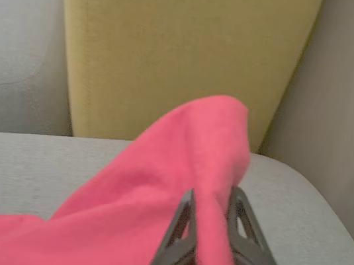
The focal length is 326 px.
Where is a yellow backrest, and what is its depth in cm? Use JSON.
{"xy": [196, 7], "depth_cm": 36.1}
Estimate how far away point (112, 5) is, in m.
0.348
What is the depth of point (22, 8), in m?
0.571
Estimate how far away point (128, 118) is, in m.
0.448
